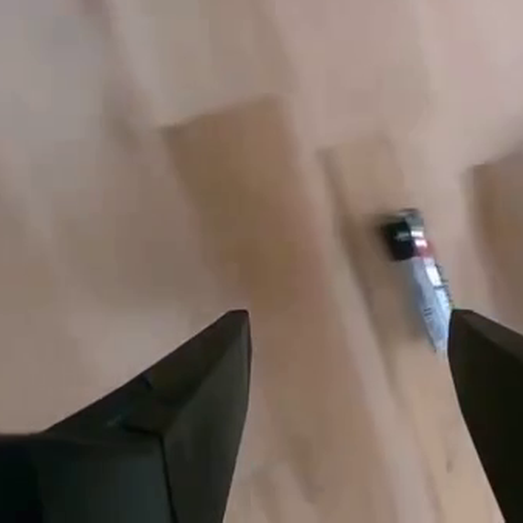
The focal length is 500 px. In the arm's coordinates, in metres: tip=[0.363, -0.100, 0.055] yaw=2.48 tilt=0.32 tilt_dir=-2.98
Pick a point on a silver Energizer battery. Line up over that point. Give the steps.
Silver Energizer battery: at (409, 245)
Going straight down, the gripper lands at: (292, 277)
Offset right in the picture ~ 0.042 m
Offset up in the picture ~ 0.010 m
Picture right, in the arm's axes = (cos(yaw), sin(yaw)) = (cos(2.48), sin(2.48)) = (-0.789, 0.614)
Picture up, in the arm's axes = (-sin(yaw), cos(yaw)) = (-0.614, -0.789)
Move = offset right * picture right + offset up * picture up = 0.042 * (-0.789, 0.614) + 0.010 * (-0.614, -0.789) = (-0.039, 0.018) m
New position = tip + move = (0.363, -0.100) + (-0.039, 0.018) = (0.324, -0.082) m
Distance to move = sqrt((-0.039)**2 + 0.018**2) = 0.043 m
Lined up before moving (within 0.02 m)? 0.043 >= 0.02, so no
